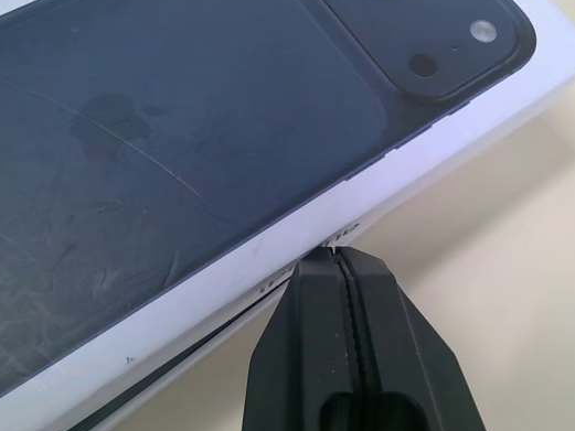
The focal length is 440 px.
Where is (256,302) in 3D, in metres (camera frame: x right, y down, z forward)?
(-0.007, 0.020, 0.099)

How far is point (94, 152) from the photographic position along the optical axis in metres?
0.095

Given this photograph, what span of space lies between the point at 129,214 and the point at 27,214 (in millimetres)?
21

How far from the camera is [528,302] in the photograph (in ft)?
0.418

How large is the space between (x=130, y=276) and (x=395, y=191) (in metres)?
0.058

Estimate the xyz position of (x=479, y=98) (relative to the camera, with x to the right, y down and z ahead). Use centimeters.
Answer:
(4.5, -2.8, 10.3)

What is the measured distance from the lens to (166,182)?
0.093 meters

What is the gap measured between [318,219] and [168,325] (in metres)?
0.037

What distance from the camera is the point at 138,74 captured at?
0.330 ft

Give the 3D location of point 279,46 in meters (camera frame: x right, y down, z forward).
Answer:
(-0.002, -0.040, 0.104)

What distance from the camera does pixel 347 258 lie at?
3.29 inches

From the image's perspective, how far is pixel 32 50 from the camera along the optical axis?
0.101 metres

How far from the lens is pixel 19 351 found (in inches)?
3.18

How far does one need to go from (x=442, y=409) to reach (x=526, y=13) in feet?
0.340

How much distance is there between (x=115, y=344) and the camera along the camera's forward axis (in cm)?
8.2

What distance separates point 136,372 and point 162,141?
0.158 ft

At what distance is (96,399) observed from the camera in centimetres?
8.2
